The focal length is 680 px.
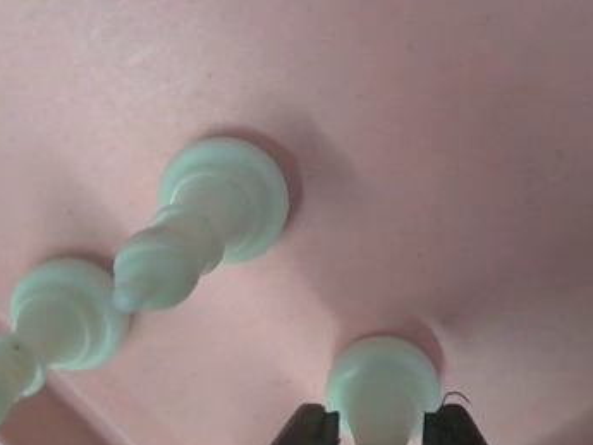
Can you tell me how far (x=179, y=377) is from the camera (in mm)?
124

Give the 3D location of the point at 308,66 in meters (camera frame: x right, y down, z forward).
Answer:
(0.002, -0.023, 0.099)

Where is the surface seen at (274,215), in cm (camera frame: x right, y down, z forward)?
(-0.3, -0.1, 10.3)

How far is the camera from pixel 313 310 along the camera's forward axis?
4.46 inches

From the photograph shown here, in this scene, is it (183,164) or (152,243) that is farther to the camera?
(183,164)

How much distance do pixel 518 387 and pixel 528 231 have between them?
0.028 m

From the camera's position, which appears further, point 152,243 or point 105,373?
point 105,373

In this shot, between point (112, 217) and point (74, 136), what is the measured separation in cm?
1.4

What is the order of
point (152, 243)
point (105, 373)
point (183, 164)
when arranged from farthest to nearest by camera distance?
point (105, 373), point (183, 164), point (152, 243)

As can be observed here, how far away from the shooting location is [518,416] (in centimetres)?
11.2

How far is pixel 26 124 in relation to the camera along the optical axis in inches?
4.41

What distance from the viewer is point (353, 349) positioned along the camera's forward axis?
0.112m

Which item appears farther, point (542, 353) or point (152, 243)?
point (542, 353)

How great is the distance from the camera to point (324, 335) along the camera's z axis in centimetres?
11.5

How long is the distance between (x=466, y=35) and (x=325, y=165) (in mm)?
29

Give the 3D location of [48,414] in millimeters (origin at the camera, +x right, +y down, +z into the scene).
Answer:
(-44, 35, 128)

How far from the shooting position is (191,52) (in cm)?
10.2

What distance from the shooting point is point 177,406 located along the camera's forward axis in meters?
0.127

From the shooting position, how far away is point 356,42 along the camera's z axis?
0.096 meters

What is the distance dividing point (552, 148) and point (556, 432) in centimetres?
5.0

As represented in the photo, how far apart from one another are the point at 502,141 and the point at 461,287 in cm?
2.5

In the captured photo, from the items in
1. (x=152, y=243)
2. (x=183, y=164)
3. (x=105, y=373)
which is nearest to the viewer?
(x=152, y=243)
